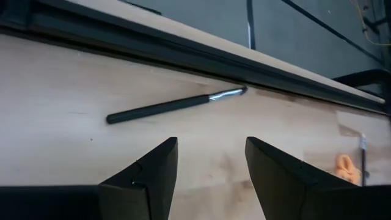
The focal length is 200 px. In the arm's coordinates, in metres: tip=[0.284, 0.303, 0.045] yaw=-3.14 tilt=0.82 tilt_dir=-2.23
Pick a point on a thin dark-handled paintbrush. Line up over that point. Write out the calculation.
Thin dark-handled paintbrush: at (174, 106)
Where the gripper would land: (173, 151)
Gap right in the image ~ -0.004 m
Gap up in the image ~ 0.034 m
Image right, in the arm's axes = (cos(yaw), sin(yaw)) = (cos(-3.14), sin(-3.14)) = (-1.000, -0.002)
Image up, in the arm's axes = (-sin(yaw), cos(yaw)) = (0.002, -1.000)
Move = gap right * image right + gap up * image up = -0.004 * (-1.000, -0.002) + 0.034 * (0.002, -1.000) = (0.004, -0.034) m
Goal = tip + move = (0.284, 0.303) + (0.004, -0.034) = (0.288, 0.269) m
Distance to move = sqrt(0.004**2 + (-0.034)**2) = 0.034 m
Already lined up (within 0.02 m)? 0.034 >= 0.02, so no
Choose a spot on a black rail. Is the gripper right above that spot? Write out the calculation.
Black rail: at (183, 46)
Where the gripper would land: (173, 151)
Gap right in the image ~ -0.003 m
Gap up in the image ~ 0.080 m
Image right, in the arm's axes = (cos(yaw), sin(yaw)) = (cos(-3.14), sin(-3.14)) = (-1.000, -0.002)
Image up, in the arm's axes = (-sin(yaw), cos(yaw)) = (0.002, -1.000)
Move = gap right * image right + gap up * image up = -0.003 * (-1.000, -0.002) + 0.080 * (0.002, -1.000) = (0.003, -0.080) m
Goal = tip + move = (0.284, 0.303) + (0.003, -0.080) = (0.287, 0.223) m
Distance to move = sqrt(0.003**2 + (-0.080)**2) = 0.080 m
Lined up (within 0.02 m)? 0.080 >= 0.02, so no
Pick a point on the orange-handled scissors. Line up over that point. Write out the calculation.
Orange-handled scissors: at (346, 168)
Where the gripper would land: (173, 151)
Gap right in the image ~ 0.300 m
Gap up in the image ~ -0.014 m
Image right, in the arm's axes = (cos(yaw), sin(yaw)) = (cos(-3.14), sin(-3.14)) = (-1.000, -0.002)
Image up, in the arm's axes = (-sin(yaw), cos(yaw)) = (0.002, -1.000)
Move = gap right * image right + gap up * image up = 0.300 * (-1.000, -0.002) + (-0.014) * (0.002, -1.000) = (-0.300, 0.013) m
Goal = tip + move = (0.284, 0.303) + (-0.300, 0.013) = (-0.016, 0.316) m
Distance to move = sqrt((-0.300)**2 + 0.013**2) = 0.300 m
Already lined up (within 0.02 m)? 0.300 >= 0.02, so no
